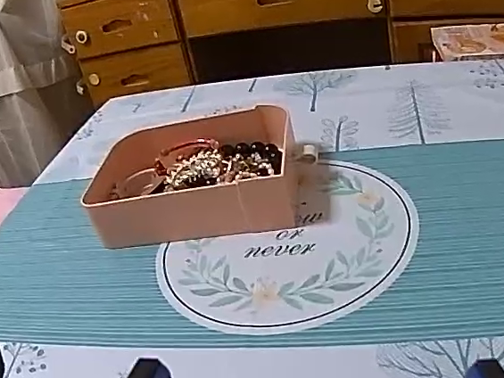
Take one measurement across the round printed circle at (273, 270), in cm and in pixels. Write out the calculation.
True span ≈ 19.4 cm
Endpoints: (185, 316), (410, 200)
Span in the image = sqrt((410 - 185)^2 + (316 - 200)^2) = 253 px
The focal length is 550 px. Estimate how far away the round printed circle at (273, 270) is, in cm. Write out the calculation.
Depth = focal length * true span / span in the image = 550 * 19.4 / 253 = 42.2 cm
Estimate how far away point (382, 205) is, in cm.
43.2
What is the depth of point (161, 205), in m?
0.416
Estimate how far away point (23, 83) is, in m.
1.295
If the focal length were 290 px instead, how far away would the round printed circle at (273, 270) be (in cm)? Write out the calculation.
Depth = focal length * true span / span in the image = 290 * 19.4 / 253 = 22.2 cm
